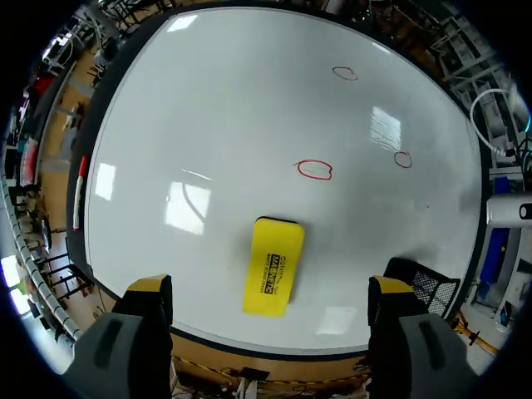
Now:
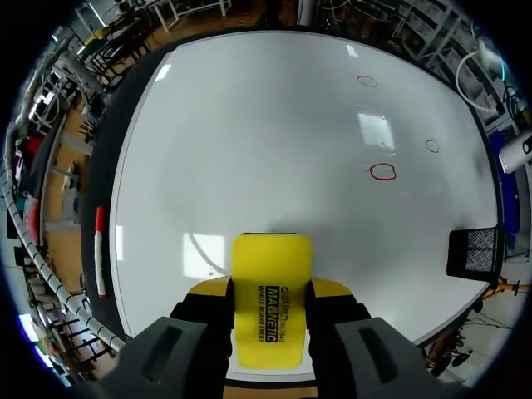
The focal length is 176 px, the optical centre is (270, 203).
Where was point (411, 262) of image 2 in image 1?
[323, 270]
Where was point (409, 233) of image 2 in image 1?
[328, 240]
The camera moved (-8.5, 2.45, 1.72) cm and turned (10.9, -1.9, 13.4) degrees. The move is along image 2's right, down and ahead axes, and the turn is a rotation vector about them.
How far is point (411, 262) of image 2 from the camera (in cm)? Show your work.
Match in image 1: (323, 270)
Lens distortion: too large to triangulate
Depth: about 15.7 cm
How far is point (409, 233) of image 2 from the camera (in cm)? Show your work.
Match in image 1: (328, 240)
Lens distortion: too large to triangulate
Depth: about 16.3 cm
